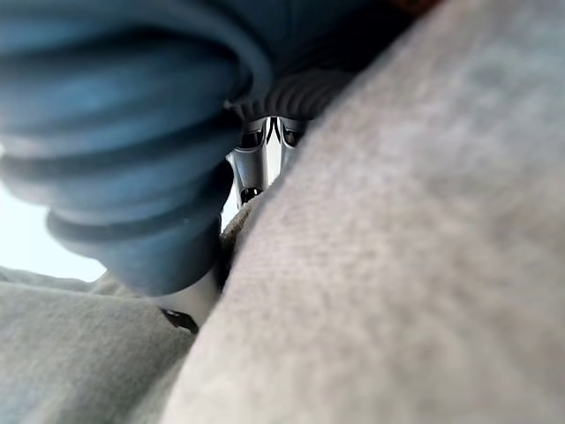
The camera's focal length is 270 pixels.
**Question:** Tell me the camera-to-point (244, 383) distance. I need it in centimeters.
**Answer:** 6.4

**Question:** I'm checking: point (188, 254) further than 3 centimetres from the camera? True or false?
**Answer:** True.

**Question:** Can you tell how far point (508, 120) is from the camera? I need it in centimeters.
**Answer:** 5.6

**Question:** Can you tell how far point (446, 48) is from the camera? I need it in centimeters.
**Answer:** 6.2

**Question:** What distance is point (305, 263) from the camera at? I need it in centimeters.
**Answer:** 7.3

